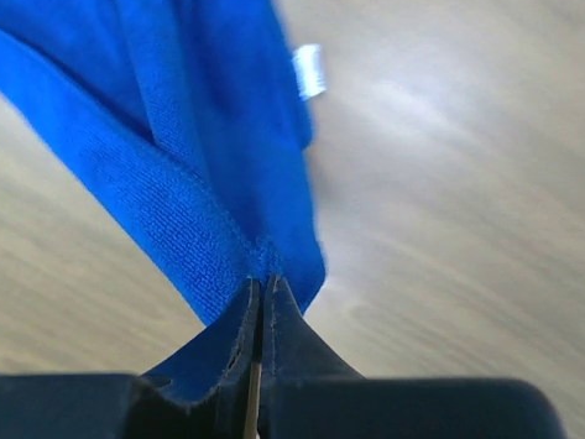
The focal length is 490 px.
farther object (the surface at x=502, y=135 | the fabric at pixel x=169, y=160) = surface at x=502, y=135
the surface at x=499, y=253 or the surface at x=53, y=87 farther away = surface at x=499, y=253
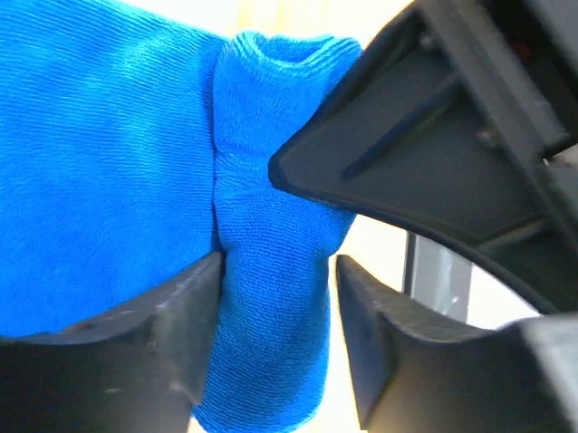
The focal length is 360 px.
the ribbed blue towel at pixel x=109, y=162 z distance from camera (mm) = 121
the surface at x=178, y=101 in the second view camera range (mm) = 133
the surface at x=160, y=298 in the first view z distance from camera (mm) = 325
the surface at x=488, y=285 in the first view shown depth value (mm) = 313
